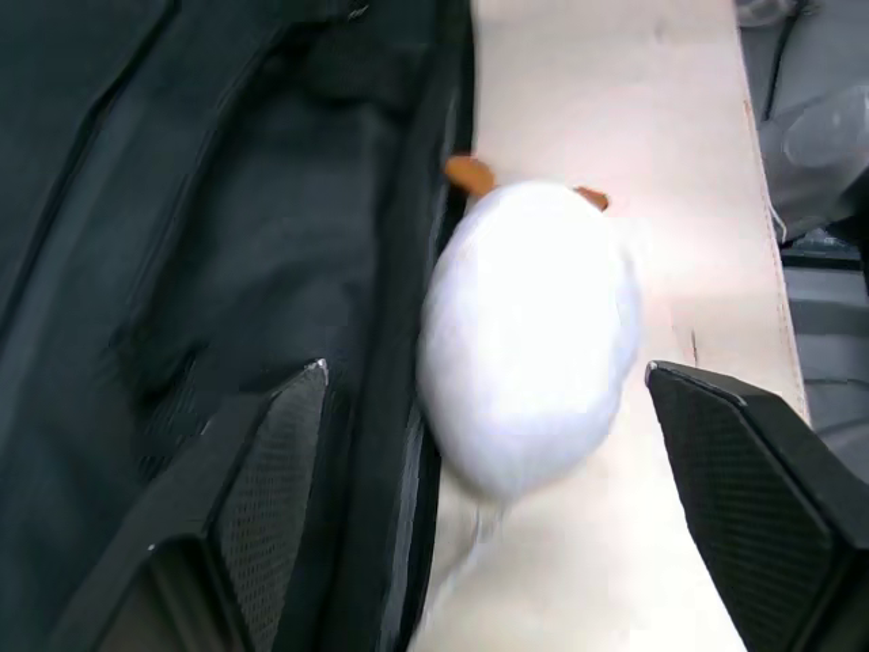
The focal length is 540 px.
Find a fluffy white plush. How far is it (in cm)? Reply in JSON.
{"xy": [530, 338], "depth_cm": 13.4}
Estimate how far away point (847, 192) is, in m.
0.370
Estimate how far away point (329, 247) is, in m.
0.154
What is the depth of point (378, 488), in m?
0.132
